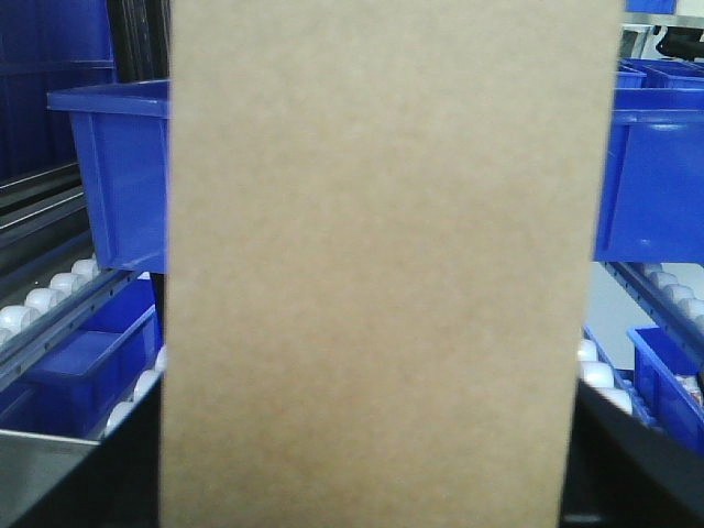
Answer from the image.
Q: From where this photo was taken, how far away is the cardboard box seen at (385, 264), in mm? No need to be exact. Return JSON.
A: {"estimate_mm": 70}
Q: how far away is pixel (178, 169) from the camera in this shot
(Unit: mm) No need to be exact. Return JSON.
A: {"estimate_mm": 71}
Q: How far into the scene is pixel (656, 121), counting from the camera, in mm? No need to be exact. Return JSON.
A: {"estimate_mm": 537}
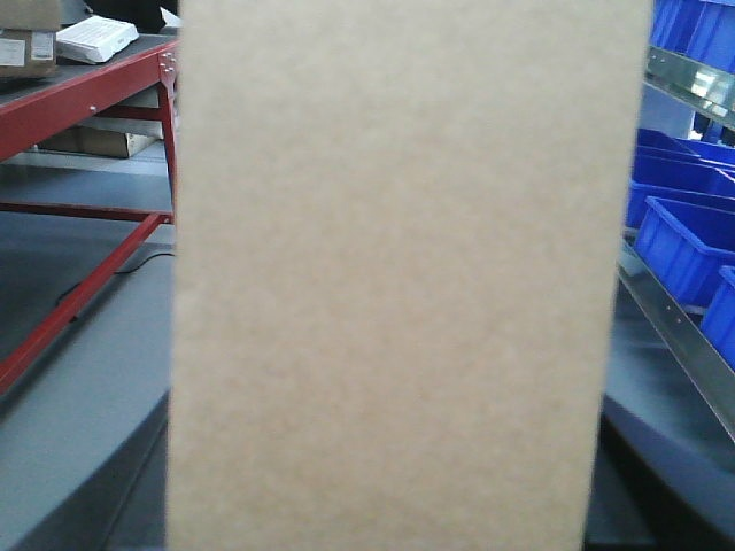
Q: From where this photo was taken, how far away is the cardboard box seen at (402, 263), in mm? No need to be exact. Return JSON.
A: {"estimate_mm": 68}
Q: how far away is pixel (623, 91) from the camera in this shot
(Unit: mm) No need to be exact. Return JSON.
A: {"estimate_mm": 67}
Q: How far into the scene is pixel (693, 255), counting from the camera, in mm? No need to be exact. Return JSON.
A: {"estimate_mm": 1336}
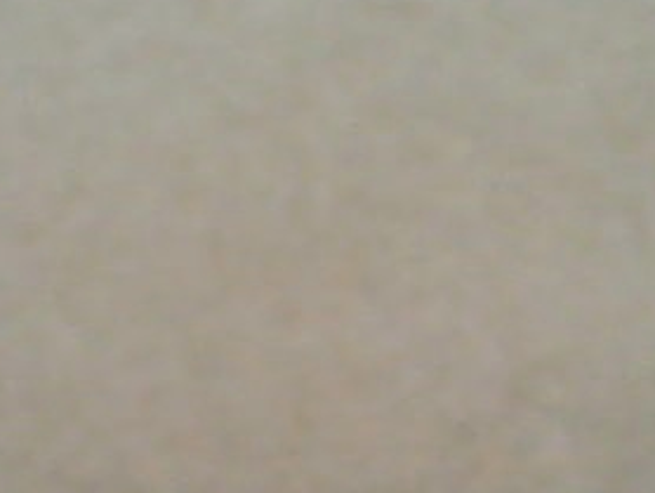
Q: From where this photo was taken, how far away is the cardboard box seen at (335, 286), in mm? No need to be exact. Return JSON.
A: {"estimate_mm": 70}
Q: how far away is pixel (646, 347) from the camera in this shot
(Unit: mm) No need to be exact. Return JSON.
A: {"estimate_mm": 72}
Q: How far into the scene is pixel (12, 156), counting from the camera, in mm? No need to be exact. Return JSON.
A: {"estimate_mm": 68}
